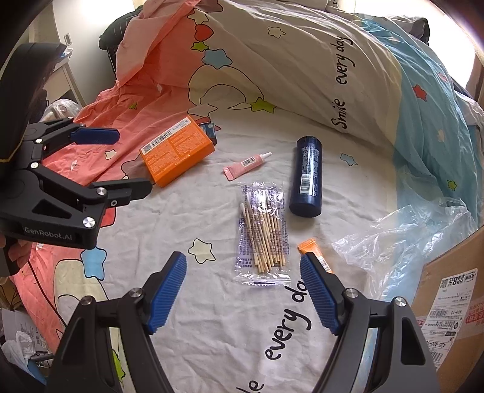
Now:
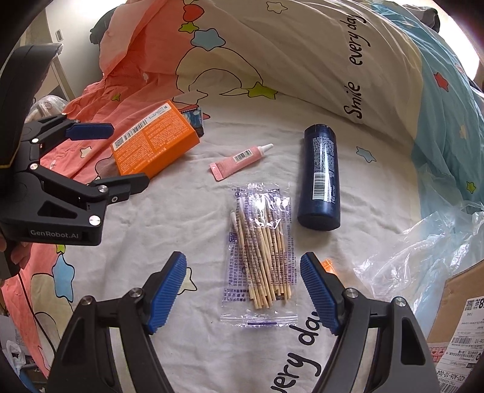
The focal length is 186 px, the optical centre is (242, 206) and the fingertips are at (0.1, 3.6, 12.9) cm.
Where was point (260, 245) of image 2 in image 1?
[262, 226]
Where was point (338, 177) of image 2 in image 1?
[321, 177]
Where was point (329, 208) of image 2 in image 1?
[312, 200]
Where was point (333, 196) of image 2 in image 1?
[316, 191]
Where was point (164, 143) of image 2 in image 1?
[187, 150]
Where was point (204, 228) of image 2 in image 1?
[221, 214]
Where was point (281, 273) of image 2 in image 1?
[277, 246]
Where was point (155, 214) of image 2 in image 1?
[181, 205]
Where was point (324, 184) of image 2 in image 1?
[309, 183]
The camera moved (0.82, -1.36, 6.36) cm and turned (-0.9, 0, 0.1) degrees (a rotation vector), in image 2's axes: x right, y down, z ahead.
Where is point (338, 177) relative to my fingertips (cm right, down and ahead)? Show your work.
Match in image 1: (321, 177)
Lens distortion: too large to triangulate
Depth by eye ≈ 17.4 cm
Right of the camera ≈ 10.1 cm
Down from the camera ≈ -3.1 cm
Offset = (right, down, depth) − fingertips = (10.1, -3.1, 17.4) − (0.1, 3.6, 12.9) = (10.0, -6.7, 4.5) cm
Between the fingers? no
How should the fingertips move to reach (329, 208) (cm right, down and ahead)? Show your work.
Match in image 1: (312, 200)
Lens distortion: too large to triangulate
Depth by eye ≈ 15.0 cm
Right of the camera ≈ 7.6 cm
Down from the camera ≈ 0.2 cm
Offset = (right, down, depth) − fingertips = (7.6, 0.2, 15.0) − (0.1, 3.6, 12.9) = (7.5, -3.4, 2.1) cm
Between the fingers? no
